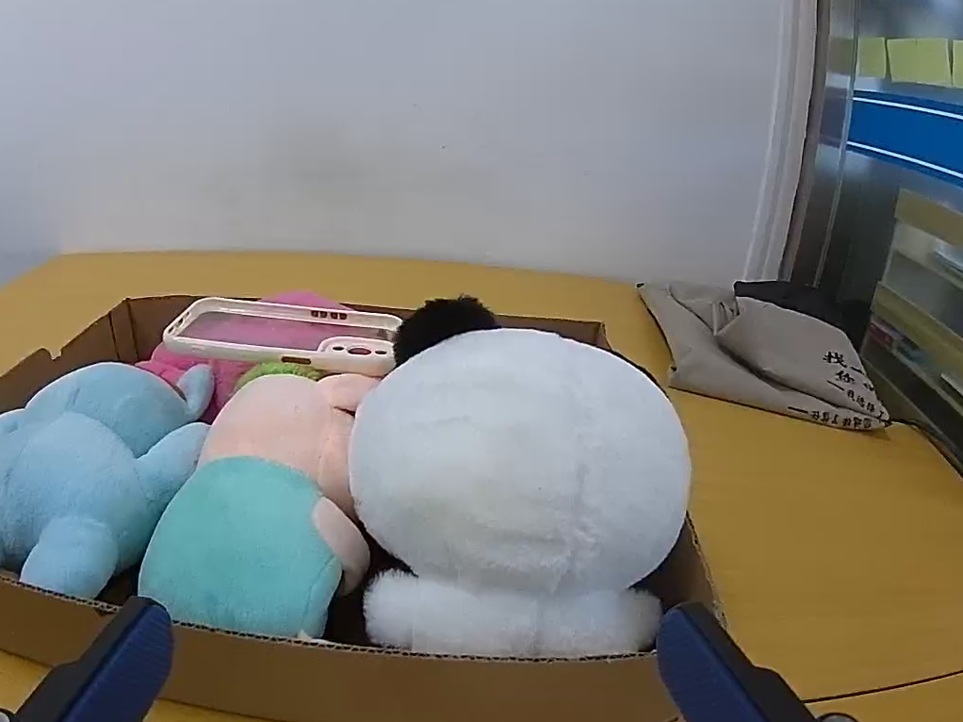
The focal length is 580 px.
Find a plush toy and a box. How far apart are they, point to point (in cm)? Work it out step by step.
Plush toy: at (521, 468), depth ≈ 21.5 cm
Box: at (343, 681), depth ≈ 22.2 cm
Difference in the image plane ≈ 11.2 cm
Depth difference = 22.2 − 21.5 = 0.7 cm
Total distance = √(difference in the image plane² + depth difference²) = √(11.2² + 0.7²) = 11.2 cm
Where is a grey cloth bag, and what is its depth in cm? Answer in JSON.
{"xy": [741, 350], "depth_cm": 59.5}
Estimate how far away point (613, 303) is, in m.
0.818
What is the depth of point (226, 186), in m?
0.888
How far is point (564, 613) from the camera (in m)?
0.229
